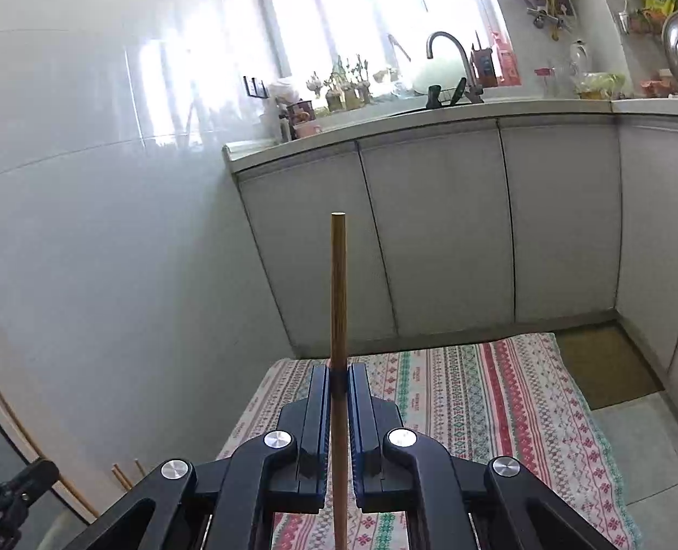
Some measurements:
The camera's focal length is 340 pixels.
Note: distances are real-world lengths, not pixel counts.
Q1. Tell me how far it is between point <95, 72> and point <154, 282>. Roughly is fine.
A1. 0.51 meters

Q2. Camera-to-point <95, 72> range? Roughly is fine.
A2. 0.48 meters

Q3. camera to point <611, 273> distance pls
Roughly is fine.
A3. 0.85 meters

